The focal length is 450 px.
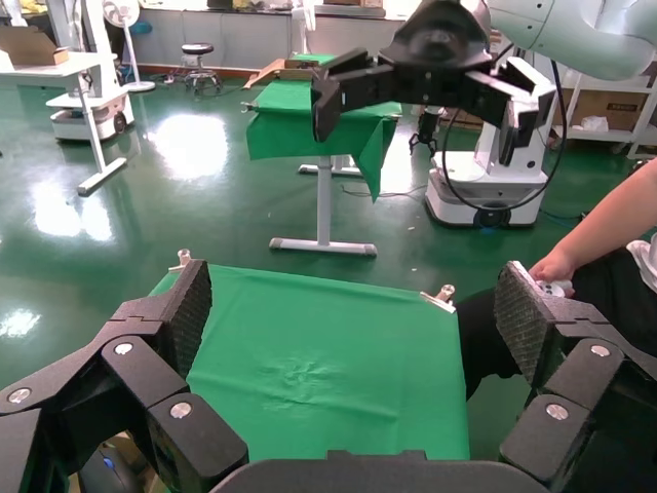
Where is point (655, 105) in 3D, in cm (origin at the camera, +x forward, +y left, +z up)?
(345.2, -253.1, 109.4)

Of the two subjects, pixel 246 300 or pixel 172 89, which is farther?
pixel 172 89

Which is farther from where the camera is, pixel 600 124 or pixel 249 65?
pixel 249 65

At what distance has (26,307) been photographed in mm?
2003

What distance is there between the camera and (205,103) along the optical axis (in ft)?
15.683

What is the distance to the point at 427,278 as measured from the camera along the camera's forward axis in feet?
7.268

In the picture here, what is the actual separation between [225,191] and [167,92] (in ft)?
8.852

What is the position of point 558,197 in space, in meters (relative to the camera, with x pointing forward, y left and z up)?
(3.022, -1.559, 0.330)

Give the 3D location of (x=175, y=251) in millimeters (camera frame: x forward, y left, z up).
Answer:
(2412, 832, -26)

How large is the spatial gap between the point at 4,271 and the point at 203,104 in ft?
9.898

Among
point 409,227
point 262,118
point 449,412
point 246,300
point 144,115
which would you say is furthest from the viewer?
point 144,115

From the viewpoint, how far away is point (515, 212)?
8.303ft

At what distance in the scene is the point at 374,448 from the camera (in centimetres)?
61.5

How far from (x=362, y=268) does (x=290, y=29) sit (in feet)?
14.083

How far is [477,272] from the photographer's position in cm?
226.9

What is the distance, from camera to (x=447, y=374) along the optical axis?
0.731 m

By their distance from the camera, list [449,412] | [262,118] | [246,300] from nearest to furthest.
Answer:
[449,412] < [246,300] < [262,118]

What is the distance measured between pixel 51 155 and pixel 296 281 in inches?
132.25

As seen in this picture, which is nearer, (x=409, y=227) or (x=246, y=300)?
(x=246, y=300)

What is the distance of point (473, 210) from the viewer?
253.4cm

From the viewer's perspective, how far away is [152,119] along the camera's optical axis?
4.246m

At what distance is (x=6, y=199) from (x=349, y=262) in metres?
2.269

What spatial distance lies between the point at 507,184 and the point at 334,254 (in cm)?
100.0
